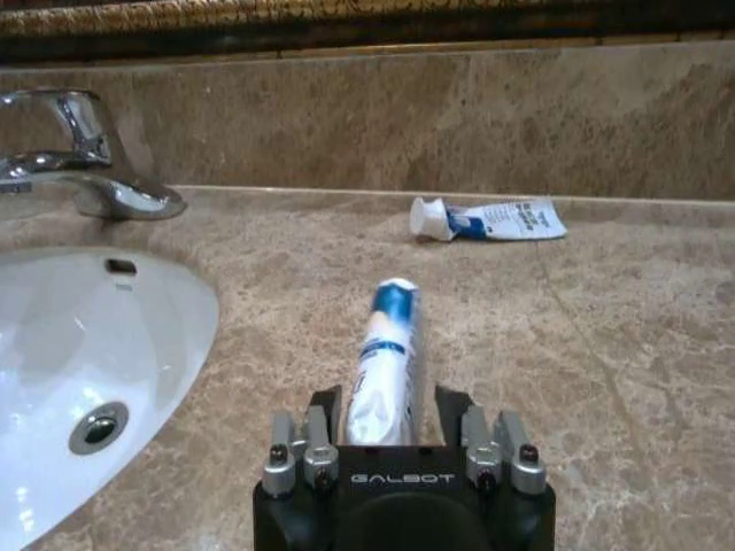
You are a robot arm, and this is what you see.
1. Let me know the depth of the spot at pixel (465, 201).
I'd estimate 443 mm.
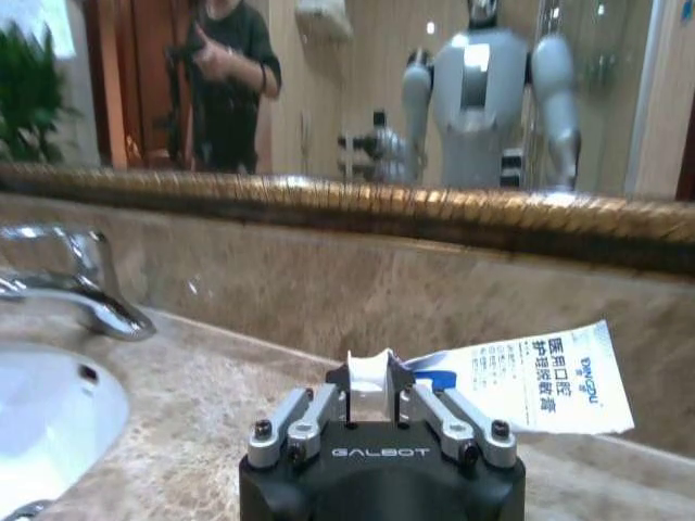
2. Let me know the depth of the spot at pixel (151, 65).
I'd estimate 2073 mm.
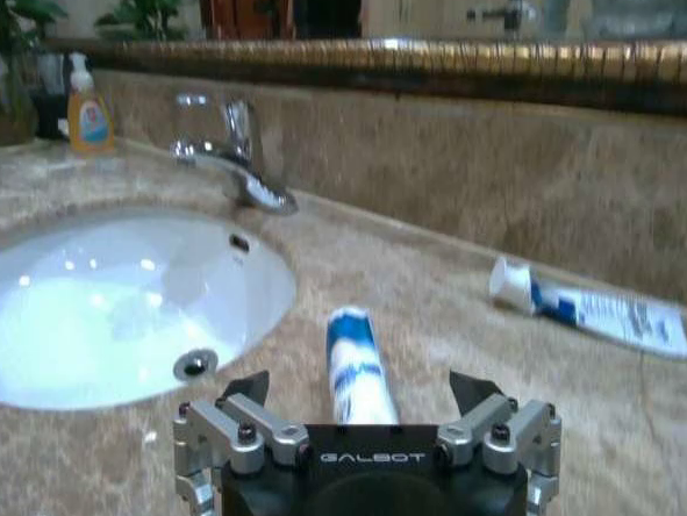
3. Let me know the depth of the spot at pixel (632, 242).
I'd estimate 366 mm.
